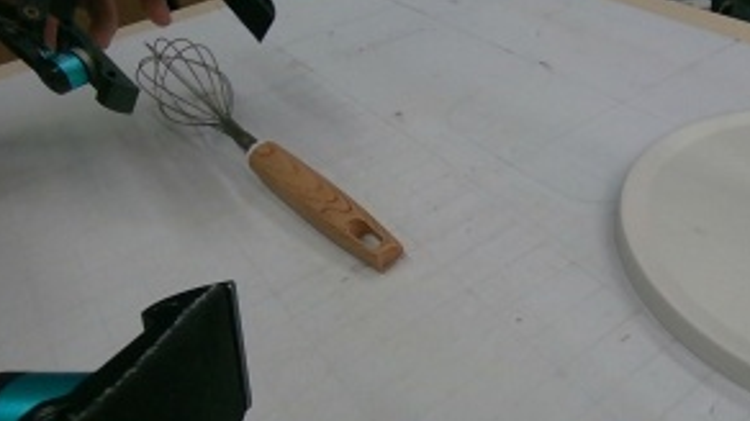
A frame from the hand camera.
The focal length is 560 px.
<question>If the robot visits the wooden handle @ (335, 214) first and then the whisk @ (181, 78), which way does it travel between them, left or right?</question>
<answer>left</answer>
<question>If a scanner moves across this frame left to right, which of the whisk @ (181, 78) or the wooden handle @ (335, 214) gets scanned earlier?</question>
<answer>the whisk</answer>
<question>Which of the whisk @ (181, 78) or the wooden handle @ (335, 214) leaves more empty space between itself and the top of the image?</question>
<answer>the wooden handle</answer>
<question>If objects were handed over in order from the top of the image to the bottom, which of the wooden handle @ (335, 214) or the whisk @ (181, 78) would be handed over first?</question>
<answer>the whisk</answer>
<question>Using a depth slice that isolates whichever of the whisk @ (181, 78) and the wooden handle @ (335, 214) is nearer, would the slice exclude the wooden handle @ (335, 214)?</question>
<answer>no</answer>
